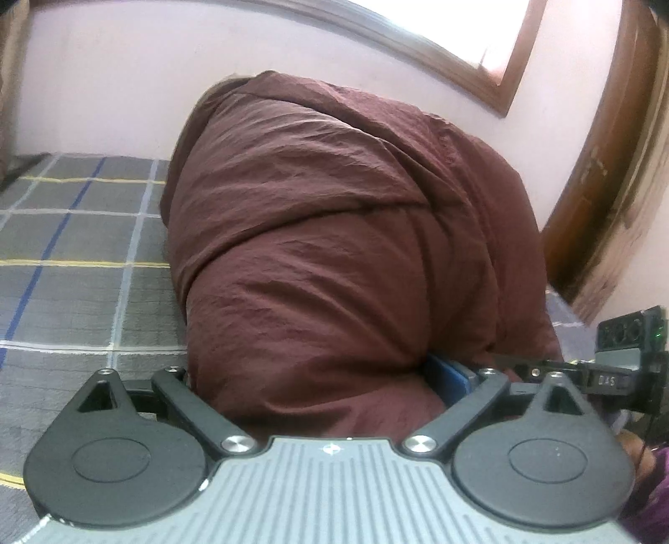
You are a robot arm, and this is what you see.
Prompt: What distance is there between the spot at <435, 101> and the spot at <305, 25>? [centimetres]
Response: about 34.5 centimetres

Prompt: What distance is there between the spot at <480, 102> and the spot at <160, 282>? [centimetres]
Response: about 80.9 centimetres

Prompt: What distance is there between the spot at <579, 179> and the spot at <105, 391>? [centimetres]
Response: about 142.1 centimetres

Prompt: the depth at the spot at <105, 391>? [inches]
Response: about 3.0 inches

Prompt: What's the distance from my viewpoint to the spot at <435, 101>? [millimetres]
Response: about 610 millimetres

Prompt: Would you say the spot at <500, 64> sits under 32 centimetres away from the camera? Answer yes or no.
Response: no

